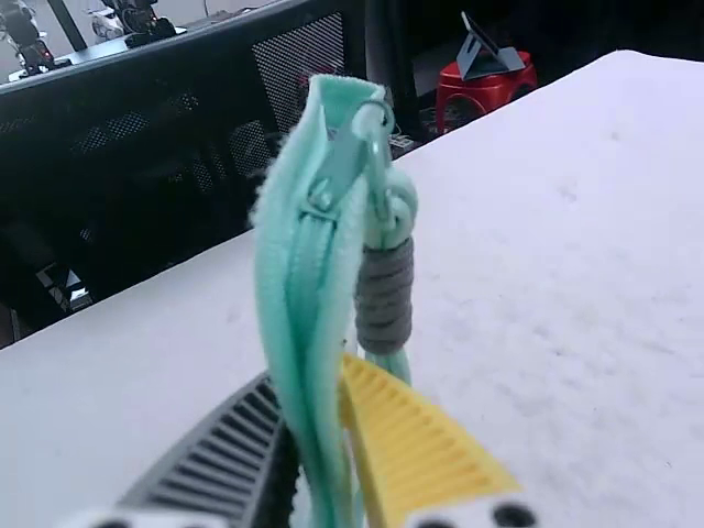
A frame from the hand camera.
### Please report the distance between the lens and pixel x=535, y=54. (Unit: metres) Answer in JSON.
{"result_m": 1.668}

### What is the direct line distance between the zip at pixel x=299, y=276 and pixel x=433, y=290 in metres? Answer in JSON.
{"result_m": 0.288}

### Can you see whether the zip at pixel x=299, y=276 or pixel x=548, y=473 is farther from the camera? Answer in JSON.
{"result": "pixel x=548, y=473"}

